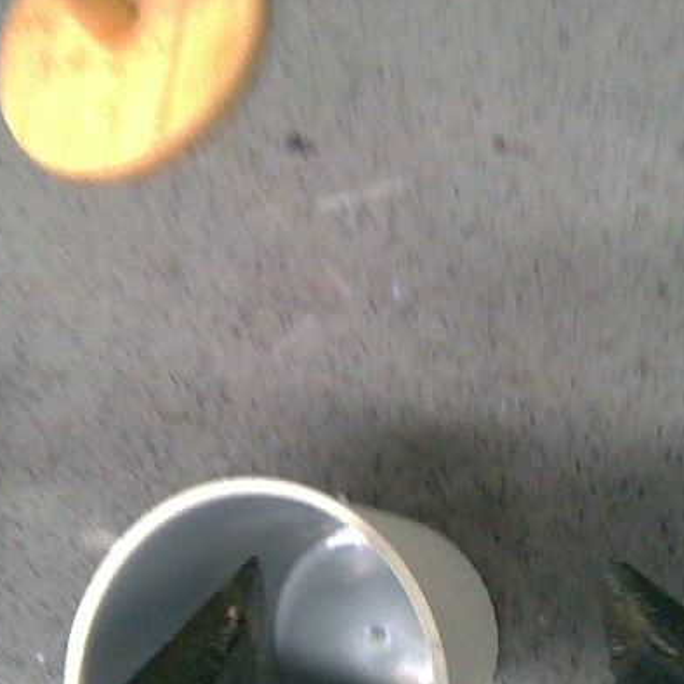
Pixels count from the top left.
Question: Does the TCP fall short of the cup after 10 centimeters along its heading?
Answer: No

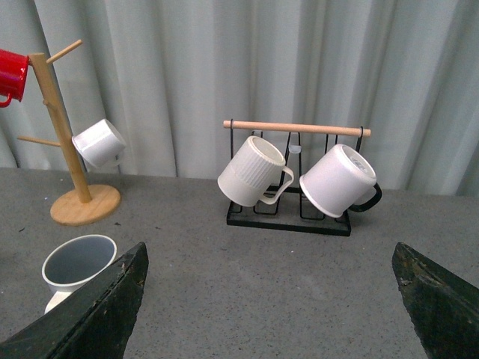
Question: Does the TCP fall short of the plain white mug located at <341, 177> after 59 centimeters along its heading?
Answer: No

